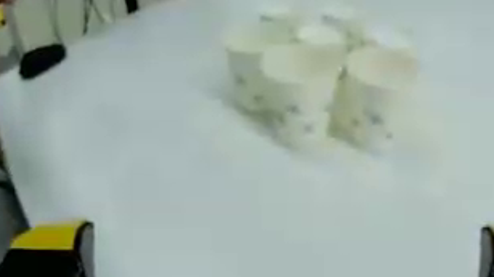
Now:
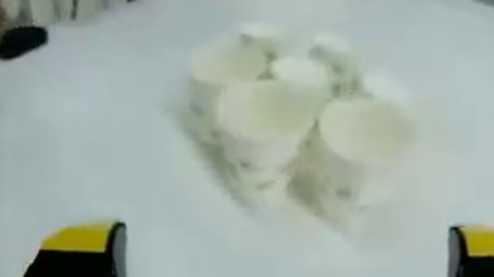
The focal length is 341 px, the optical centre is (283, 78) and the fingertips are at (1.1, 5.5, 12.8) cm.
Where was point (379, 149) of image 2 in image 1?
[398, 79]
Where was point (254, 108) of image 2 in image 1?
[293, 60]
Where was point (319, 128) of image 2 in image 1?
[347, 71]
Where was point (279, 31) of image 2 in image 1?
[291, 10]
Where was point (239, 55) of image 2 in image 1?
[265, 29]
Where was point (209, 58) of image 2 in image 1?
[240, 34]
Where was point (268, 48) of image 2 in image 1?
[286, 23]
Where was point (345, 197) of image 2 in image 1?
[376, 123]
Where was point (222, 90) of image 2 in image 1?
[260, 54]
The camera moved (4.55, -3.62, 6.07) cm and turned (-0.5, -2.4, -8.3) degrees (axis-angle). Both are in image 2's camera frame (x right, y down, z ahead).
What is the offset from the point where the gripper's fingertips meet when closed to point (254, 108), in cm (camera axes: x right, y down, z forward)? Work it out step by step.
Same point in image 1: (293, 60)
Lens distortion: small
Corrected for the turn = (293, 60) rotated by (0.5, 2.4, 8.3) degrees = (310, 60)
Parallax in x = 310 - 254 = 56 px
Pixels from centre = 310 - 283 = 27 px
Depth = (focal length · move right - pixels from centre · move ahead) / parallax = (341 · 4.55 - 27 · 6.07) / 56 = (1551.55 - 163.89) / 56 = 1387.66 / 56 = 24.8 cm
Right of the camera = (x - centre x) · depth / focal length = (254 - 283) · 24.8 / 341 = -2.1 cm
Down from the camera = (y - centre y) · depth / focal length = (108 - 78) · 24.8 / 341 = 2.2 cm
Offset = (right, down, depth) - fingertips = (-2.1, 2.2, 24.8) - (1.1, 5.5, 12.8) = (-3.2, -3.3, 12.0) cm
Between the fingers? no
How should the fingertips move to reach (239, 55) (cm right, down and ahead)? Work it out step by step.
Same point in image 1: (265, 29)
Lens distortion: small
Corrected for the turn = (265, 29) rotated by (0.5, 2.4, 8.3) degrees = (287, 25)
Parallax in x = 287 - 239 = 48 px
Pixels from centre = 287 - 283 = 4 px
Depth = (focal length · move right - pixels from centre · move ahead) / parallax = (341 · 4.55 - 4 · 6.07) / 48 = (1551.55 - 24.28) / 48 = 1527.27 / 48 = 31.8 cm
Right of the camera = (x - centre x) · depth / focal length = (239 - 283) · 31.8 / 341 = -4.1 cm
Down from the camera = (y - centre y) · depth / focal length = (55 - 78) · 31.8 / 341 = -2.1 cm
Offset = (right, down, depth) - fingertips = (-4.1, -2.1, 31.8) - (1.1, 5.5, 12.8) = (-5.2, -7.6, 19.0) cm
Between the fingers? no
